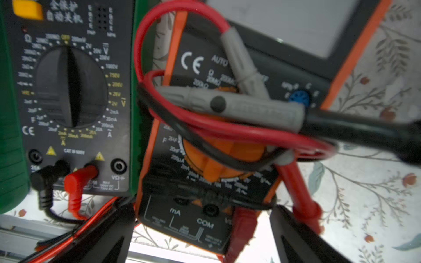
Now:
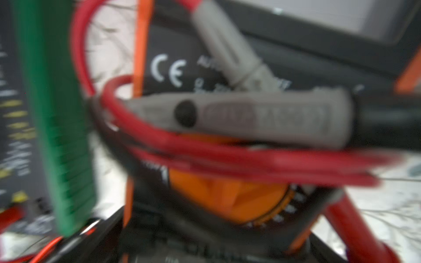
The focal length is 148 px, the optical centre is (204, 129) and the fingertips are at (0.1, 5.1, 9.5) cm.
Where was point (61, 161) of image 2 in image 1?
[140, 128]
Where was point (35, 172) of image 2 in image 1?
[116, 137]
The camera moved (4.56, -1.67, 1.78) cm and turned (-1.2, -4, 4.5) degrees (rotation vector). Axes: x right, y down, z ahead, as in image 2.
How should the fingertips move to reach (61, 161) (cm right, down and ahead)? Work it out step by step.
Match in image 1: (140, 128)
Lens distortion: small
Corrected for the turn = (140, 128) rotated by (1.2, 4, -4.5) degrees = (152, 129)
Disparity in x = 152 − 61 = 91 px
Pixels from centre = 152 − 204 = -52 px
Depth = (focal length × move right − pixels from centre × move ahead) / disparity = (148 × 4.56 − (-52) × 1.78) / 91 = (674.88 − (-92.56)) / 91 = 767.44 / 91 = 8.4 cm
Right of the camera = (x − centre x) × depth / focal length = (61 − 204) × 8.4 / 148 = -8.1 cm
Down from the camera = (y − centre y) × depth / focal length = (161 − 129) × 8.4 / 148 = 1.8 cm
From the fingertips = (right, down, depth) − fingertips = (-8.1, 1.8, 8.4) − (0.1, 5.1, 9.5) = (-8.2, -3.3, -1.1) cm
Between the fingers? no
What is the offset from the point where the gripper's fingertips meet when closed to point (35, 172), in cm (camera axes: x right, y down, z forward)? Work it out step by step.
Match in image 1: (116, 137)
Lens distortion: small
Corrected for the turn = (116, 137) rotated by (1.2, 4, -4.5) degrees = (130, 140)
Disparity in x = 130 − 35 = 95 px
Pixels from centre = 130 − 204 = -74 px
Depth = (focal length × move right − pixels from centre × move ahead) / disparity = (148 × 4.56 − (-74) × 1.78) / 95 = (674.88 − (-131.72)) / 95 = 806.6 / 95 = 8.5 cm
Right of the camera ≈ -9.7 cm
Down from the camera ≈ 2.3 cm
From the fingertips = (right, down, depth) − fingertips = (-9.7, 2.3, 8.5) − (0.1, 5.1, 9.5) = (-9.8, -2.8, -1.0) cm
Between the fingers? no
